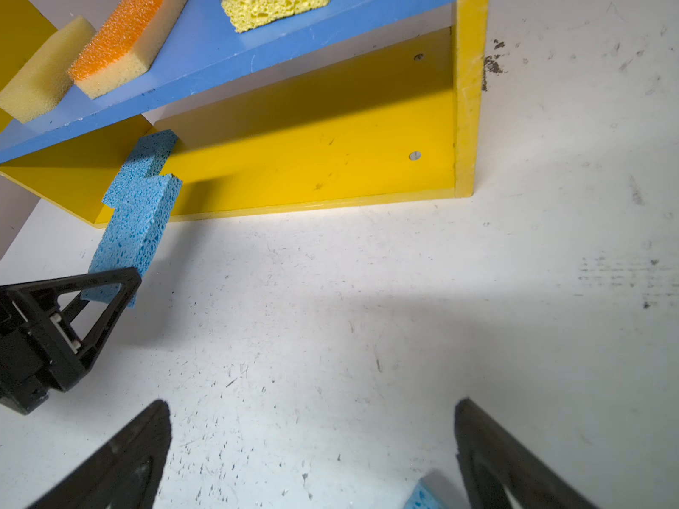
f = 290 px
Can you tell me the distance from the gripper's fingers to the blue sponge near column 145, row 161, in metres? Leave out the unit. 0.435
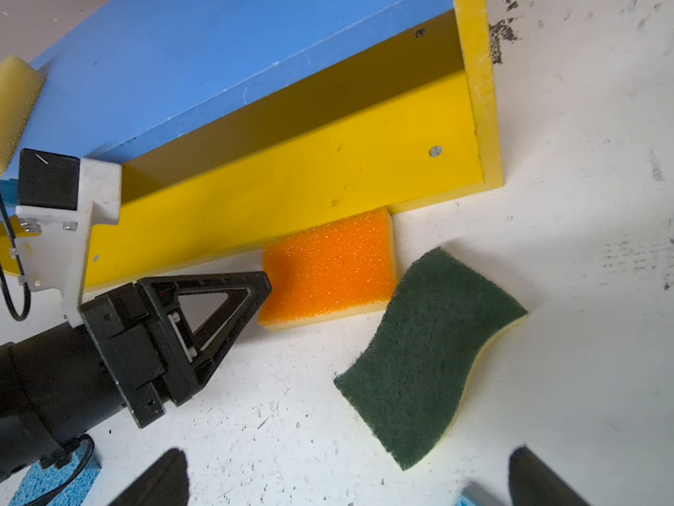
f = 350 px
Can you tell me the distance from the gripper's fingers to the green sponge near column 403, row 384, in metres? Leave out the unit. 0.119
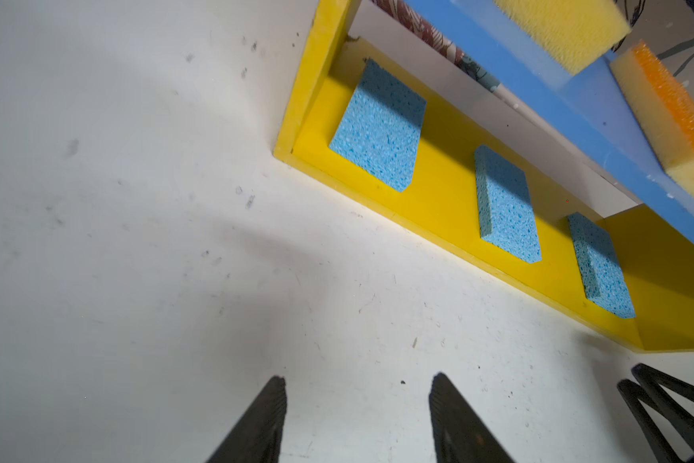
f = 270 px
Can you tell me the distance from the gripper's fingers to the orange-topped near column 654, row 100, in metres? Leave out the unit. 0.264
